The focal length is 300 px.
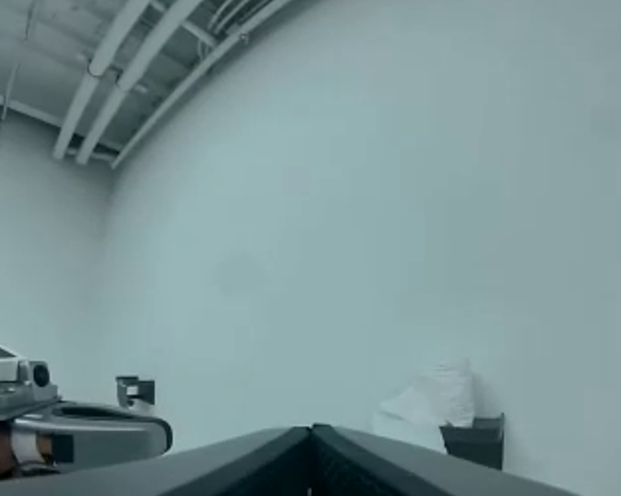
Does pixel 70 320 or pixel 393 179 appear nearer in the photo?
pixel 393 179

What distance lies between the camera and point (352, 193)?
27.03 inches

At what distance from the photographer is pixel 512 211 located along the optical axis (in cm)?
45.9

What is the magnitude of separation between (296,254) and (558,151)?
1.935 feet

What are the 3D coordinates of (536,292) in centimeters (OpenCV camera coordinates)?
(35.6, 6.2, 40.2)

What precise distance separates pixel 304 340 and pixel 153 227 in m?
1.09

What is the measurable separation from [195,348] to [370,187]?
732mm

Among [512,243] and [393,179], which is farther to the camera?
[393,179]

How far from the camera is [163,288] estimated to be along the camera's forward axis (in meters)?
1.15

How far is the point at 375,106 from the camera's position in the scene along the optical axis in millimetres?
715

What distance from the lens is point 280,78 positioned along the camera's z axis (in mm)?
1023

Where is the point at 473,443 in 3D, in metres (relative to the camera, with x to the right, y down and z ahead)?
(0.210, 0.245, 0.305)

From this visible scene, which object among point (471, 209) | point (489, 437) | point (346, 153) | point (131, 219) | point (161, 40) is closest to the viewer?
point (489, 437)

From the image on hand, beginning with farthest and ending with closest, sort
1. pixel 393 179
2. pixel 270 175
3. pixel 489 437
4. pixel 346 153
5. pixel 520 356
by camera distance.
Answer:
pixel 270 175 → pixel 346 153 → pixel 393 179 → pixel 520 356 → pixel 489 437

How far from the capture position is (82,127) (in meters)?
1.91

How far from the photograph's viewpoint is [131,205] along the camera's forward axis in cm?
169.9

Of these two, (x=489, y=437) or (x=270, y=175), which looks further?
(x=270, y=175)

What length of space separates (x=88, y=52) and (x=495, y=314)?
6.840ft

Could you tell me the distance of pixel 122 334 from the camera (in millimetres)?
1356

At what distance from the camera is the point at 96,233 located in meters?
2.00

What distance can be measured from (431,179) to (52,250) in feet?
7.72

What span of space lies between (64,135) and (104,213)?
2.124 ft

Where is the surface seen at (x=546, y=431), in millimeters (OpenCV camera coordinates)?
(356, 264, 326)
